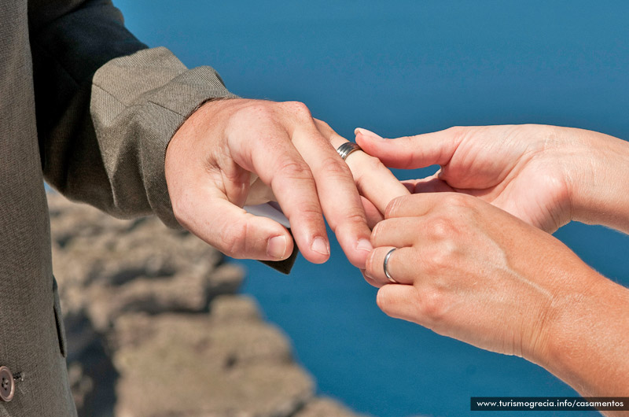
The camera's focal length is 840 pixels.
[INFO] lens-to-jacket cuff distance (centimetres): 53
